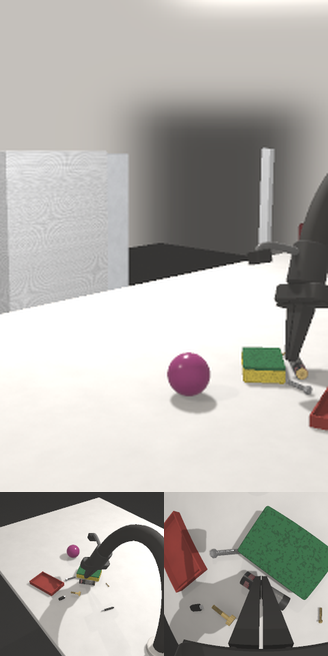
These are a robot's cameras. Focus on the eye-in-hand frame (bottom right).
Operator: How much higher or lower than the tool line is the bolt at <224, 552>, as seen by the wrist camera? Measure in m. A rough figure will do.
Robot: up 0.02
Operator: Along the gripper's pointing direction, would the bolt at <224, 552> lie beyond a 0.016 metres advance? Return a boolean.
Robot: True
Operator: From the camera, how far is the plug? Measure in m. A rough figure will do. Number only.
Robot: 0.22
Operator: Before grasping the plug, should you move the gripper right? Return a boolean.
Robot: False
Operator: do i go right to grab the bolt at <224, 552>? Return a boolean.
Robot: False
Operator: Up or down from the gripper's aim in the wrist cam: how far to the plug? Measure in m. A rough figure will do.
Robot: down 0.08
Operator: How much more forward travel do the fingers need to be level with the tray? Measure in m. A rough figure will do. Number only.
Robot: 0.07
